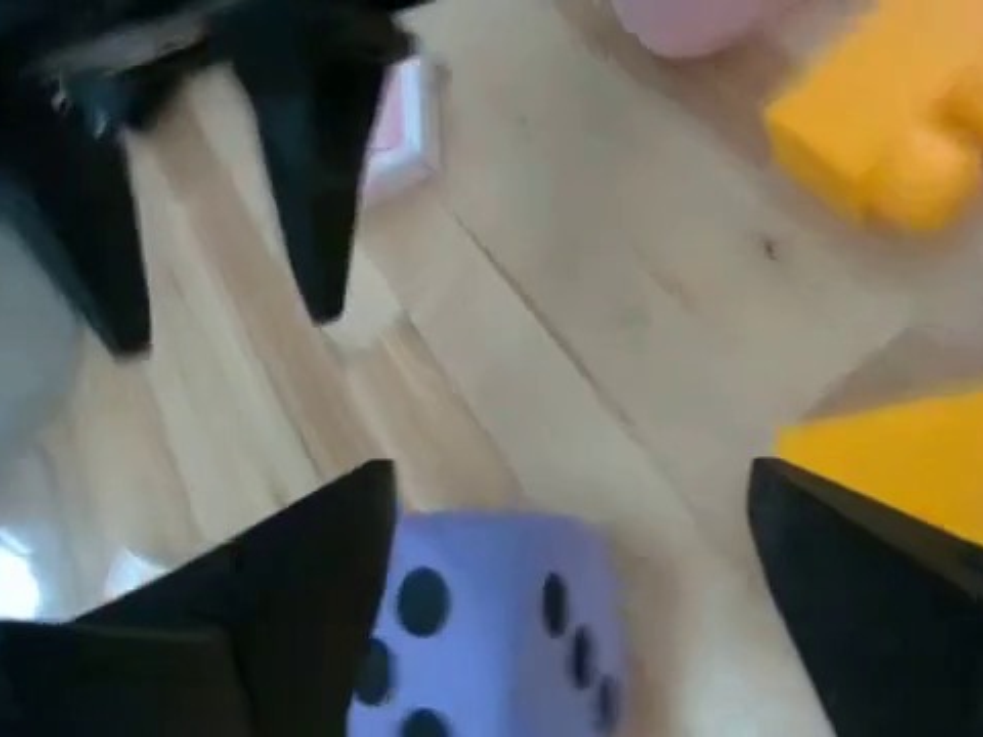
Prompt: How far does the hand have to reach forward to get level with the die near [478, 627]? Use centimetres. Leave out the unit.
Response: 2.9

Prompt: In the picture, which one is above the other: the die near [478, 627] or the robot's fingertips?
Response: the robot's fingertips

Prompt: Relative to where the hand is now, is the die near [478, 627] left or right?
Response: left

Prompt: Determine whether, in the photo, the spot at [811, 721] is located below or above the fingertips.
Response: below

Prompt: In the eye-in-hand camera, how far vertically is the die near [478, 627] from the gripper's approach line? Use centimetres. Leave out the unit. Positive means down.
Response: +5.3

